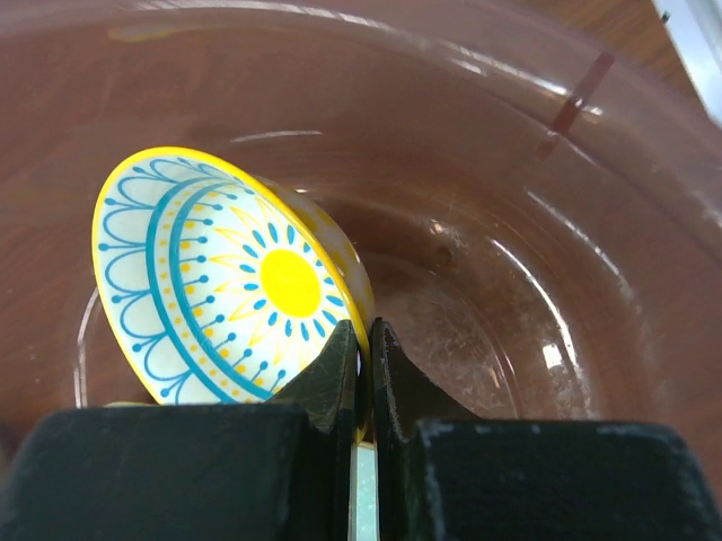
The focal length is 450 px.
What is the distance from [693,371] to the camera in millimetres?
209

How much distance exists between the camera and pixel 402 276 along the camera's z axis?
0.241 metres

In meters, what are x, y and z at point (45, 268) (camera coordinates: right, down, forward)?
(-0.231, -0.006, 0.312)

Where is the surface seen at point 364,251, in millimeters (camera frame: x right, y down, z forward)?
(-3, -14, 245)

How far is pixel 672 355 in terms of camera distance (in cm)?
21.0

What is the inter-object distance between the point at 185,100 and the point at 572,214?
227 millimetres

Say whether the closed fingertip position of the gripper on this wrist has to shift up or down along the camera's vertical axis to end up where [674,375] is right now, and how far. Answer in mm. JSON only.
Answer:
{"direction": "down", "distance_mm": 29}

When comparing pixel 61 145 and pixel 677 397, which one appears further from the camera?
pixel 61 145

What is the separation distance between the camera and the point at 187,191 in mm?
160

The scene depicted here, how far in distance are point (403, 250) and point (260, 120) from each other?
0.364 feet

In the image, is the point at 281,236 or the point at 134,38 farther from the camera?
the point at 134,38

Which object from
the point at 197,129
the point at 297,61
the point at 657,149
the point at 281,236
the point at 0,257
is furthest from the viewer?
the point at 0,257

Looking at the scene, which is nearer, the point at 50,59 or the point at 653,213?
the point at 653,213

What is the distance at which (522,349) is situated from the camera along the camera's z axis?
229 mm

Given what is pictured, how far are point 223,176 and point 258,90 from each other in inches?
5.02

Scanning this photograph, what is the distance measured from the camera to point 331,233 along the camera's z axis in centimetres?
14.1

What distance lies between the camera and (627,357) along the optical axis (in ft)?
0.707

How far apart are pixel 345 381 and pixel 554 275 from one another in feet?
0.529

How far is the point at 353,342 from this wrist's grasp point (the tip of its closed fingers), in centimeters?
2.9

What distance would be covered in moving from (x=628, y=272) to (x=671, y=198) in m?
0.038

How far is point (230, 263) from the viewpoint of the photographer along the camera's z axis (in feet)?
0.618

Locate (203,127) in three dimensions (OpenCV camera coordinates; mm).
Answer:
(-99, -89, 262)

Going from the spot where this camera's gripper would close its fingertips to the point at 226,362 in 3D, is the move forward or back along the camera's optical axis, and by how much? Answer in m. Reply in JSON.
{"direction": "forward", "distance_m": 0.044}

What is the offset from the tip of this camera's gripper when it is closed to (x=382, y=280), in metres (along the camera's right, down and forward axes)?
(0.008, -0.017, 0.095)

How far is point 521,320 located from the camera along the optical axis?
22.7cm

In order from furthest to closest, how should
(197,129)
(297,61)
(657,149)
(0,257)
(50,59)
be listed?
(0,257) > (50,59) > (197,129) > (297,61) > (657,149)

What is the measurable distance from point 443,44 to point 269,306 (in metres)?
0.154
